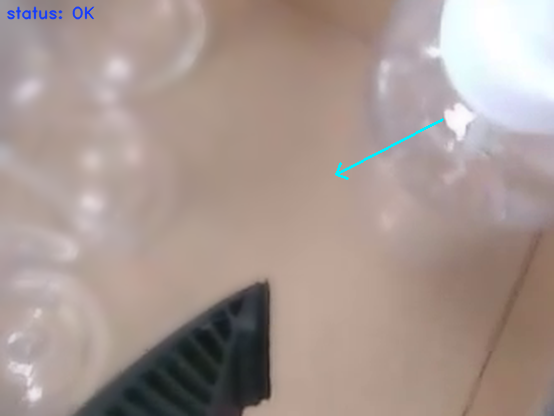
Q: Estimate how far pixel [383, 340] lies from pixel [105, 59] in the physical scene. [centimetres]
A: approx. 10.9 centimetres
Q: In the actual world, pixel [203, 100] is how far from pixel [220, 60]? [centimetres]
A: approx. 1.3 centimetres
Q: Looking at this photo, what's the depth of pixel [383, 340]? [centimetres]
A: approx. 19.1 centimetres
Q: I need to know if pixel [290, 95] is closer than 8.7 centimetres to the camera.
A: no
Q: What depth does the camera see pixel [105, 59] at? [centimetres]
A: approx. 21.5 centimetres
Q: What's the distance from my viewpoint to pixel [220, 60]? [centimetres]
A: approx. 21.6 centimetres
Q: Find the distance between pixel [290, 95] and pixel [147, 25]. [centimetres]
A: approx. 4.5 centimetres
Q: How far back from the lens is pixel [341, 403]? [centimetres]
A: approx. 18.9 centimetres
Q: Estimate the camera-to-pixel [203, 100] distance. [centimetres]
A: approx. 21.4 centimetres
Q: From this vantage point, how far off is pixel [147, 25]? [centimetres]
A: approx. 21.5 centimetres
